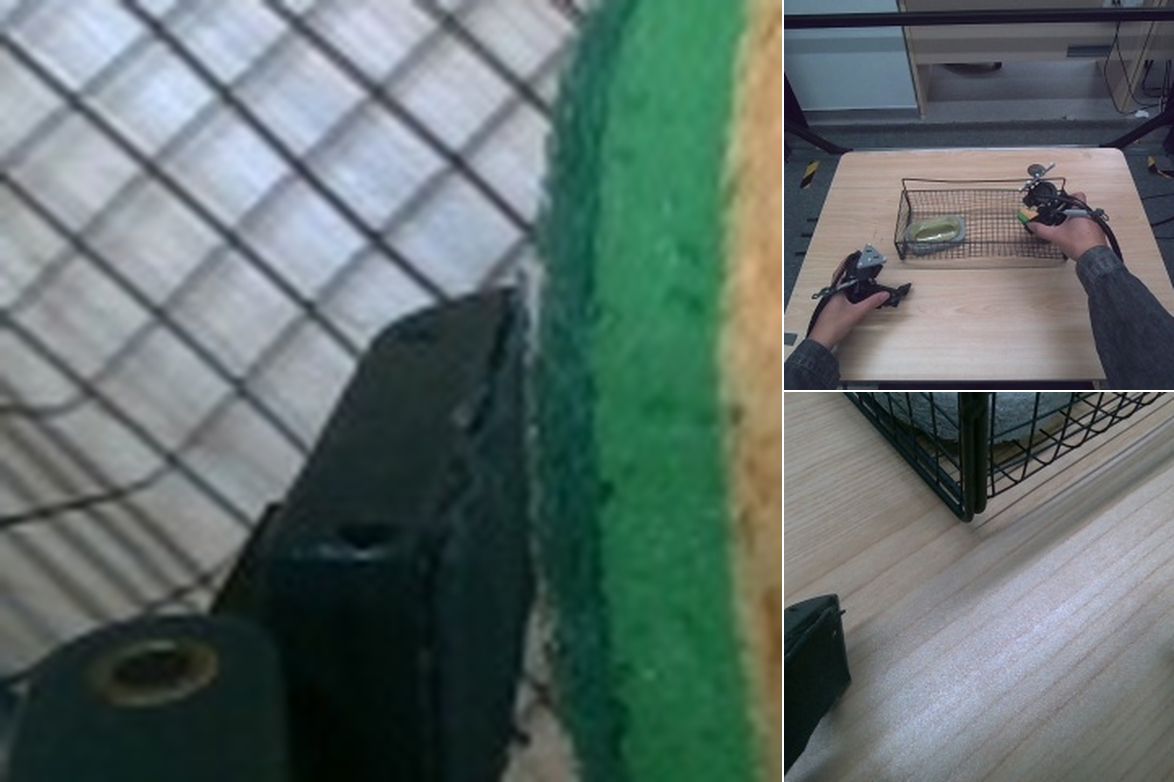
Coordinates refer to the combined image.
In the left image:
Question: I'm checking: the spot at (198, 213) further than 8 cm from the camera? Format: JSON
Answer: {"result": true}

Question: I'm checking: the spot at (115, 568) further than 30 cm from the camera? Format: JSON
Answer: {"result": false}

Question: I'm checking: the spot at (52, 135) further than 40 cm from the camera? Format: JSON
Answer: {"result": false}

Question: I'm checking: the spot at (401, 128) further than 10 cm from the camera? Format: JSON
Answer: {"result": true}

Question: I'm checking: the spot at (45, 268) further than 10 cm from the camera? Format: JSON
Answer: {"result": true}

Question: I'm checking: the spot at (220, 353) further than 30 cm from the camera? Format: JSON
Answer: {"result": false}

